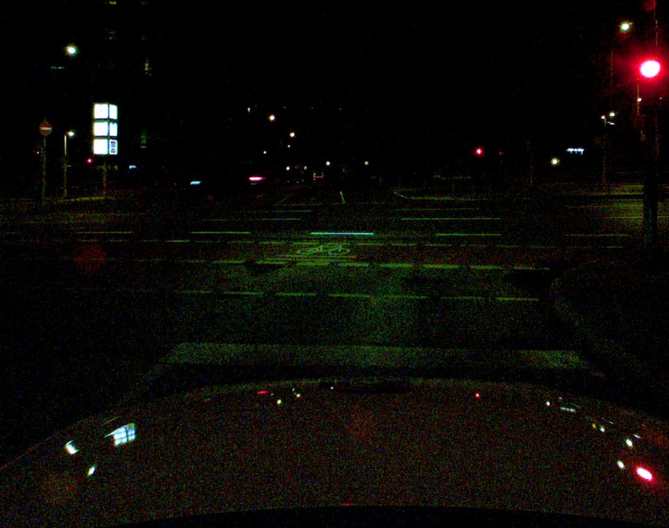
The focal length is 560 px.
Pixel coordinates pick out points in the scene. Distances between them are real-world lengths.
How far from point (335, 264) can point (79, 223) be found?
11535mm

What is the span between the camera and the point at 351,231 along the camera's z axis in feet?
45.4

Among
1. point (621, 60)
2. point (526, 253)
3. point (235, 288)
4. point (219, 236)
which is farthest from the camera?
point (621, 60)

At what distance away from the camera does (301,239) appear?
493 inches

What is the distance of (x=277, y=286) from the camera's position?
775 centimetres

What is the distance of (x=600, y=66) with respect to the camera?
1784 inches

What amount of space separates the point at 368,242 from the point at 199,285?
4962mm

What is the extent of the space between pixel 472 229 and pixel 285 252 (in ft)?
18.1

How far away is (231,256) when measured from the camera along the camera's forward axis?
10145mm

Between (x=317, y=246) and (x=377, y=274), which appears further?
(x=317, y=246)

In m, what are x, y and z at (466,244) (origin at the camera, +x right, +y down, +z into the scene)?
(2.70, -0.38, 11.53)

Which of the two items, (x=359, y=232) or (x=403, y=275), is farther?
(x=359, y=232)

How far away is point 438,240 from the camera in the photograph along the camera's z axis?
1226cm

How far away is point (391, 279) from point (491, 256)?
2.76m

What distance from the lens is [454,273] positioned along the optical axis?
8.50 m

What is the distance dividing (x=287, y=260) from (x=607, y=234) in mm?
7830

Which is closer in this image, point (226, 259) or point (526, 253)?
point (226, 259)

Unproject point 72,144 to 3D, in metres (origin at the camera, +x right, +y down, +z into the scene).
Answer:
(-27.53, -12.32, 59.22)

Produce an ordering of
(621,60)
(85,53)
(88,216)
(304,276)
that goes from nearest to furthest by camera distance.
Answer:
1. (304,276)
2. (88,216)
3. (621,60)
4. (85,53)

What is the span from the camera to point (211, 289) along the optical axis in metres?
7.44

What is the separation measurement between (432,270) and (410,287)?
128 cm

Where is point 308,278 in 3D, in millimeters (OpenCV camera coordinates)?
(-356, 195, 8130)

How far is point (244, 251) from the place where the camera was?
10691mm
